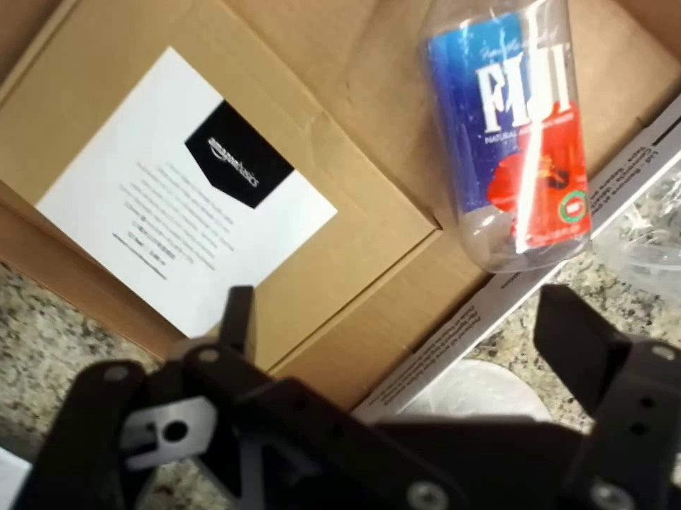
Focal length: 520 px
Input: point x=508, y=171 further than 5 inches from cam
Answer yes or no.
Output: yes
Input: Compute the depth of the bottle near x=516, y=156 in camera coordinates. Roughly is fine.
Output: approximately 10 inches
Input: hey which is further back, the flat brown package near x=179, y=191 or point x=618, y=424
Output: the flat brown package near x=179, y=191
